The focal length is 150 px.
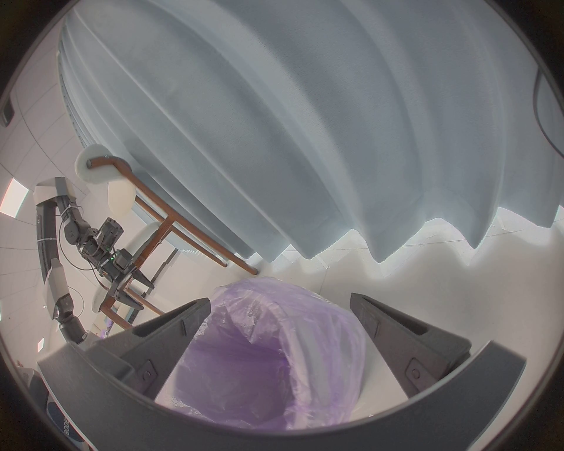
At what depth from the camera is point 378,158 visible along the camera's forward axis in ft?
0.62

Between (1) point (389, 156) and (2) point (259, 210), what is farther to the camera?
(2) point (259, 210)

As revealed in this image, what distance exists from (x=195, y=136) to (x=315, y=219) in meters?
0.34

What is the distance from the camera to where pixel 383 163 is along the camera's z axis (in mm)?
195

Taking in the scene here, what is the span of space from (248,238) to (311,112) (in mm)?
398

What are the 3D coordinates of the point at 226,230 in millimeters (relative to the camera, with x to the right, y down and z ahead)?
(-188, 15, 496)

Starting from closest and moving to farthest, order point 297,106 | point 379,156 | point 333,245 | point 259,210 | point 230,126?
point 297,106 → point 379,156 → point 230,126 → point 259,210 → point 333,245

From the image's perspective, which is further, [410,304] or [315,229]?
[315,229]

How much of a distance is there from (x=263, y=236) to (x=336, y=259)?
239 mm

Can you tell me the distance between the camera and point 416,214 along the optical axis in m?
0.25

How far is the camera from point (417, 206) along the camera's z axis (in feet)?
0.80

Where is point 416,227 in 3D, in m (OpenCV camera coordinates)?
(0.301, 0.003, 0.271)

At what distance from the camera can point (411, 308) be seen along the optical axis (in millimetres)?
215

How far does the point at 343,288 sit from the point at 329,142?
331 millimetres

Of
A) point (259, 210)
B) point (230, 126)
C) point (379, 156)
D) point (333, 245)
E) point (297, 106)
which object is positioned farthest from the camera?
point (333, 245)

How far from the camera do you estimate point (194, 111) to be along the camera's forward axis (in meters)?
0.23

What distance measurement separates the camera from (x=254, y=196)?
1.104 ft

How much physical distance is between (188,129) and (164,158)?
0.583 ft

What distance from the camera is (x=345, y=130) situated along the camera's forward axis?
0.548ft

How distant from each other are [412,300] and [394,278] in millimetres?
64

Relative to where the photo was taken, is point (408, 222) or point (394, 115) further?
point (408, 222)

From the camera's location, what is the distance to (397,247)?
0.960 ft

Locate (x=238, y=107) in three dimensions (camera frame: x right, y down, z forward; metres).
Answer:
(-0.084, -0.228, 0.238)
